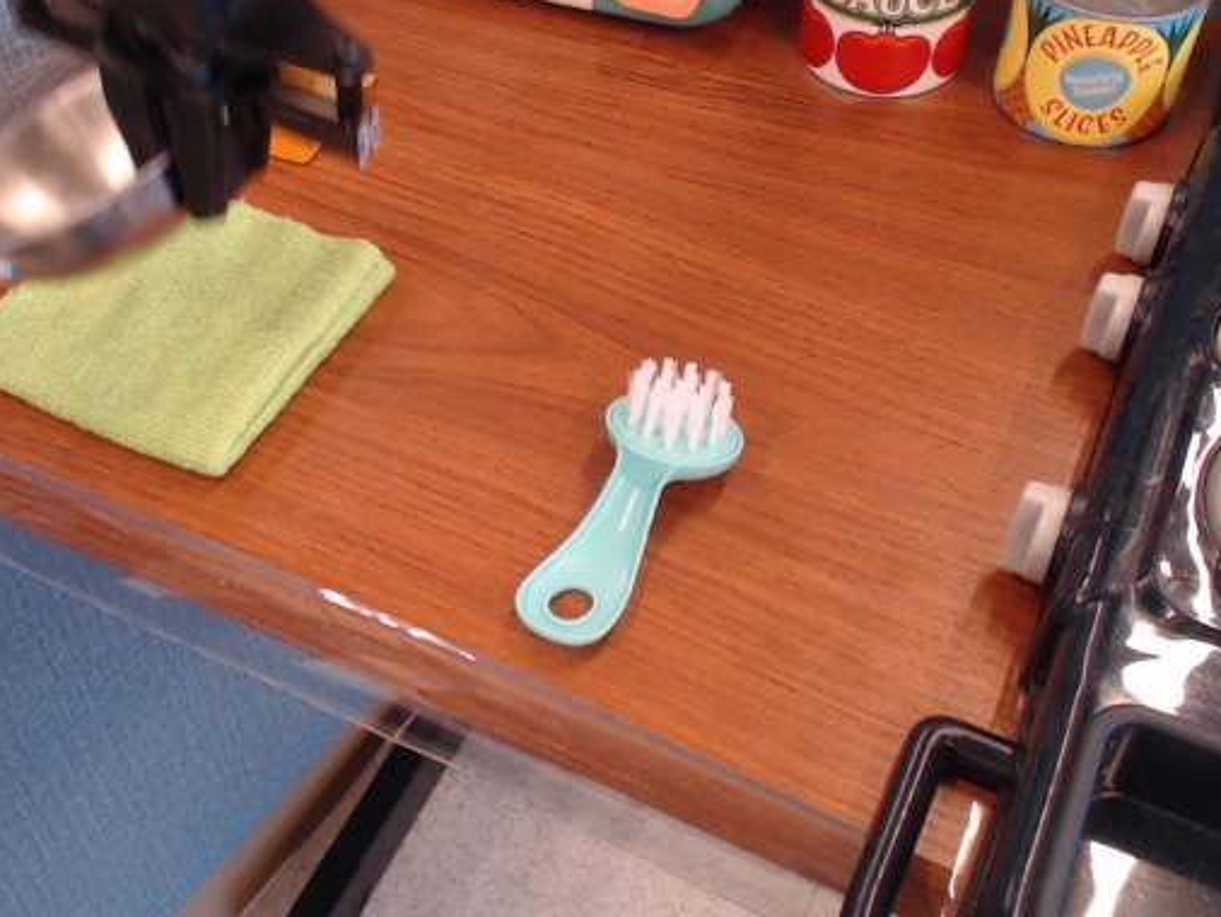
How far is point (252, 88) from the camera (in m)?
0.356
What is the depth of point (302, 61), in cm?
33.7
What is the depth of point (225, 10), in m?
0.345
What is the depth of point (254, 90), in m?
0.356
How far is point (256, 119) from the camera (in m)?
0.362
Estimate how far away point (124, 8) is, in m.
0.344
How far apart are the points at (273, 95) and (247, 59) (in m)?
0.016
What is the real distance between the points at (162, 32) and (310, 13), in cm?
3.4
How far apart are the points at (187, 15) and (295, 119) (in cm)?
3.6
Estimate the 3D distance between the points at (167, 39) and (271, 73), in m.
0.028
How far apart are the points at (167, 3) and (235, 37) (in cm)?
1.7
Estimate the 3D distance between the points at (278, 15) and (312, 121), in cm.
2.6
